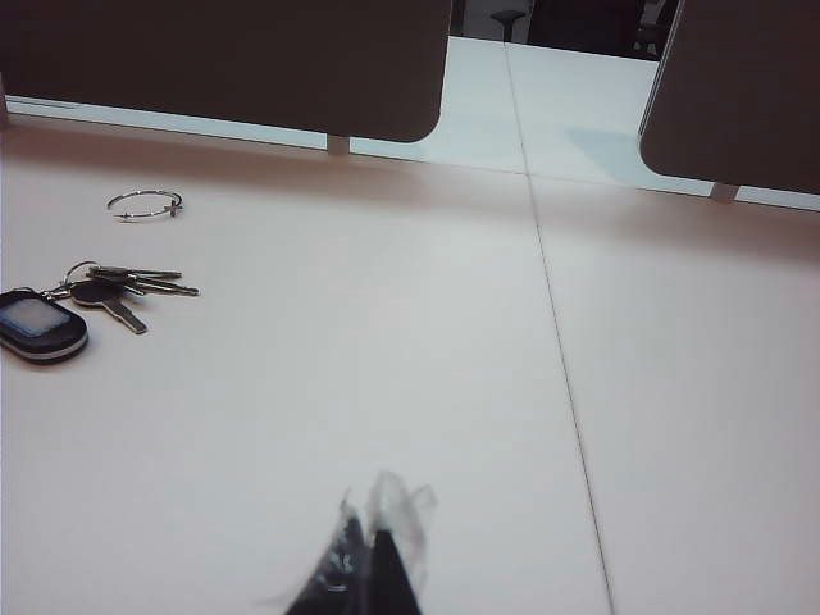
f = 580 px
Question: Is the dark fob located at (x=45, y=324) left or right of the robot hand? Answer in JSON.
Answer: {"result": "left"}

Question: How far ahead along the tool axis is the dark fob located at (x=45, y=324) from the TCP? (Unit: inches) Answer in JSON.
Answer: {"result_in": 8.4}

